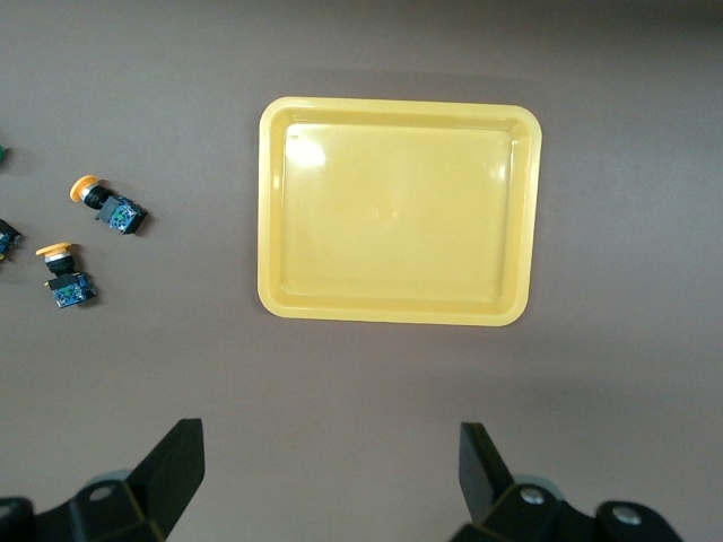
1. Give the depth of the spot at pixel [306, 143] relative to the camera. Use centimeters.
54.6
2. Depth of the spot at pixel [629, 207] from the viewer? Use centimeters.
55.0
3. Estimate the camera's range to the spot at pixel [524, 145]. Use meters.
0.531
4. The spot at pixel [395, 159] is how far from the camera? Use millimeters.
548
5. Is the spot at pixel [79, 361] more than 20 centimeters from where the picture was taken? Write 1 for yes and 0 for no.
1
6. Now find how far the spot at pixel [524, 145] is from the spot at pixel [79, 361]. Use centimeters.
64.5
